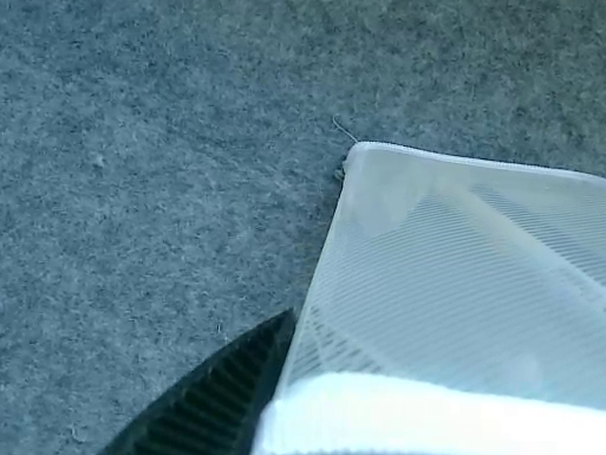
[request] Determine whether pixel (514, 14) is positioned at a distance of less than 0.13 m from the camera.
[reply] No.
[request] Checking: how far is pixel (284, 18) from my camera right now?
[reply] Approx. 0.28 m.
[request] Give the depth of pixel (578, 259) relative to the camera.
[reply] Approx. 0.24 m.
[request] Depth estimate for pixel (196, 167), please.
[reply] Approx. 0.27 m.
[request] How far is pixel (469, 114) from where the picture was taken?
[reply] Approx. 0.28 m.
